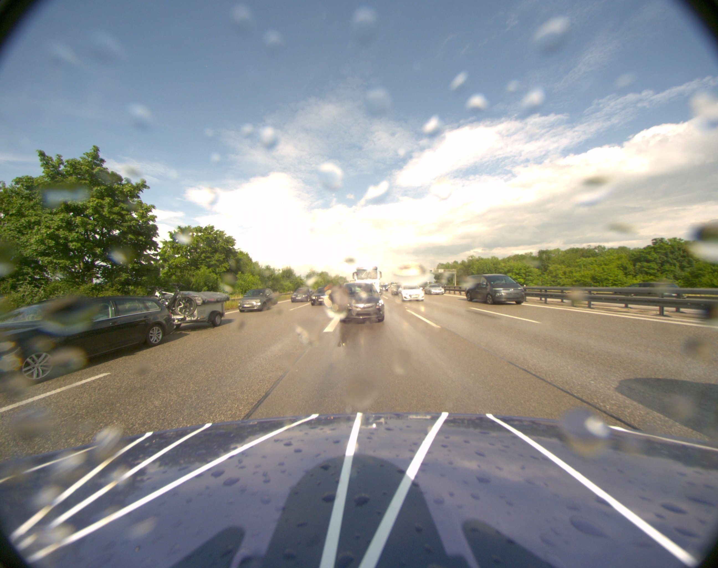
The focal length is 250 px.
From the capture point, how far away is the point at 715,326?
7.90 feet

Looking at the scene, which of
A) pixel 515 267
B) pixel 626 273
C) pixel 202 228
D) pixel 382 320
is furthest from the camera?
pixel 515 267

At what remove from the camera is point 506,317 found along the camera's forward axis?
10840 millimetres

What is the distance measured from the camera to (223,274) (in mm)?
31369

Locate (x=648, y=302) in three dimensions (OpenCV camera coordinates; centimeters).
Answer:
(1097, 60, 960)

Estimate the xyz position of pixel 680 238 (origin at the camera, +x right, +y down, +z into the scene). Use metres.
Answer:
(65.87, -10.02, 51.87)

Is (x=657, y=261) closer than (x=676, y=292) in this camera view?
No

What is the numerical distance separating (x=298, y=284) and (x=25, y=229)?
37.4 m

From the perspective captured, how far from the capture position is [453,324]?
9.50m

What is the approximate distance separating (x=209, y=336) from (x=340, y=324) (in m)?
4.68

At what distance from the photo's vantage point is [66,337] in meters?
4.77

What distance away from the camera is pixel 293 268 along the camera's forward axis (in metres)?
50.6

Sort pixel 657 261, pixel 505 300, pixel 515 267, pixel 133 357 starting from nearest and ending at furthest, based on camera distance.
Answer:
pixel 133 357 → pixel 505 300 → pixel 657 261 → pixel 515 267

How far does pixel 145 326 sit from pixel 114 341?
949 millimetres

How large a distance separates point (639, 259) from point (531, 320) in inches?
2806

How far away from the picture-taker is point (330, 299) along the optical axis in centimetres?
1944

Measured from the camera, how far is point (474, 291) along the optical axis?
17.8m

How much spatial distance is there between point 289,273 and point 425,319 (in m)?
41.5

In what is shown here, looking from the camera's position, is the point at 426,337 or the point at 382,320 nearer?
the point at 426,337

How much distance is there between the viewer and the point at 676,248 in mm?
50425

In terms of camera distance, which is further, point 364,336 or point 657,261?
point 657,261

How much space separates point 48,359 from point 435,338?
8.27 meters

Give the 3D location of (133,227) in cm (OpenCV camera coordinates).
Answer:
(-1273, -331, 1417)
